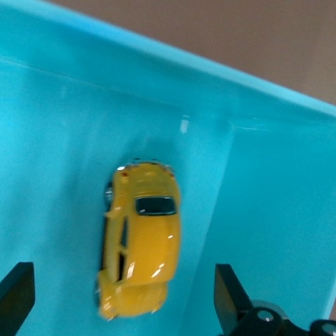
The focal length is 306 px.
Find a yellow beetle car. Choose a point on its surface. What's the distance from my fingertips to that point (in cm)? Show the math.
Where the fingertips would meet: pixel (125, 270), depth: about 16.4 cm
Yellow beetle car: pixel (139, 249), depth: about 17.4 cm
Ahead = object depth - fingertip depth = 17.4 - 16.4 = 1.0 cm
Right of the fingertips: about 0.7 cm
Down from the fingertips: about -0.8 cm
Distance = sqrt(ahead^2 + right^2 + down^2) = sqrt(1.0^2 + 0.7^2 + (-0.8)^2) = 1.5 cm
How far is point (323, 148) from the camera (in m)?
0.161
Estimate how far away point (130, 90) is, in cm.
18.6
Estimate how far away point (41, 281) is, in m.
0.200
